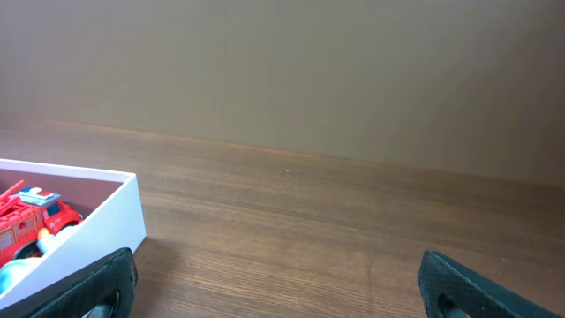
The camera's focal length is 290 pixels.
Compared with the fingertips, the red toy truck near (33, 210) sits off to the side by 0.250 m to the left.
